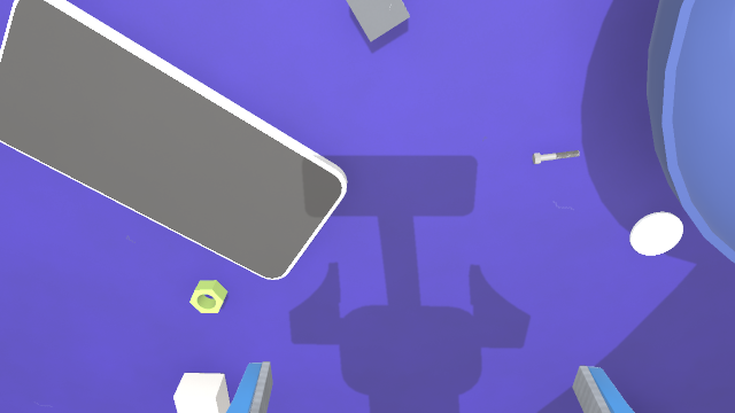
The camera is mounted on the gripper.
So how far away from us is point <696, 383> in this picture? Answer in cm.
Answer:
28.6cm
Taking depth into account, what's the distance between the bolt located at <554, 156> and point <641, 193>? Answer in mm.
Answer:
51mm
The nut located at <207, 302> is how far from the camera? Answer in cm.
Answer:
26.1cm
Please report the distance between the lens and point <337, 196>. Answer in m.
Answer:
0.222m
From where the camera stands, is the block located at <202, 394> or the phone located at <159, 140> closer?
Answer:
the phone
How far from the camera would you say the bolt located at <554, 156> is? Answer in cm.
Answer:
21.5cm
